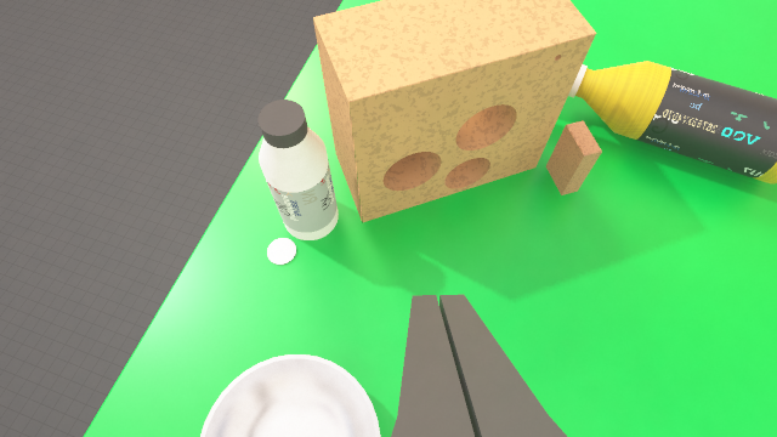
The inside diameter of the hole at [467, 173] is 0.04 m.
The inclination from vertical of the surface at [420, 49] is 90 deg.
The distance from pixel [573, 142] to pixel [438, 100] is 0.14 m.
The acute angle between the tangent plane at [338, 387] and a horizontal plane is 48 deg.
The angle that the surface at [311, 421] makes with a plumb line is 90 deg.
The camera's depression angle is 61 deg.
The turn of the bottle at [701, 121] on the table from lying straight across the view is 25 deg.
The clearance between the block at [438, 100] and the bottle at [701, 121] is 0.05 m.
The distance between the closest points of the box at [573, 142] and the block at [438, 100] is 0.01 m.
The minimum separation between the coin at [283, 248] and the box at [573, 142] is 0.24 m.
